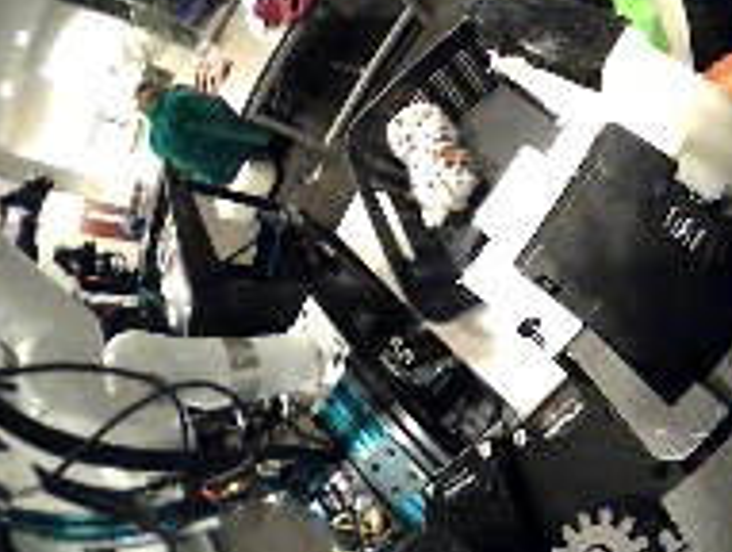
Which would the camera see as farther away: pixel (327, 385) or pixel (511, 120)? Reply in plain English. Pixel (327, 385) is deeper.
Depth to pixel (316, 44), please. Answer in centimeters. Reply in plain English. 198.8 cm.
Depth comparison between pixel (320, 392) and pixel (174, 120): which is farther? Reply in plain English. I'd go with pixel (174, 120).
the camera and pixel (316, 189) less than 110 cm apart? No.
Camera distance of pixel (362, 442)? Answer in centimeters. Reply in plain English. Roughly 44.0 cm from the viewpoint.
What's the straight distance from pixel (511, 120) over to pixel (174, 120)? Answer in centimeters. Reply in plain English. It comes to 199.5 cm.
